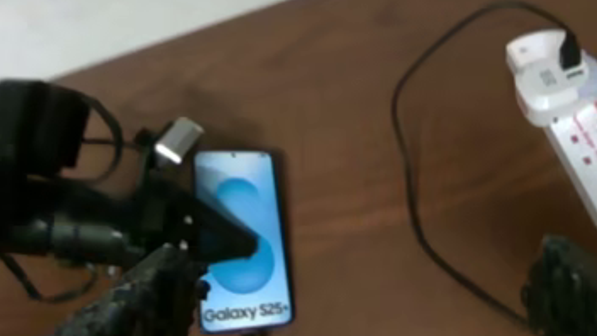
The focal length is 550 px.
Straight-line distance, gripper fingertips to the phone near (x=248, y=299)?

385 millimeters

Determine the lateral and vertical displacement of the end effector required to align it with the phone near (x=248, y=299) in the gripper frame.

left by 82 millimeters and down by 266 millimeters

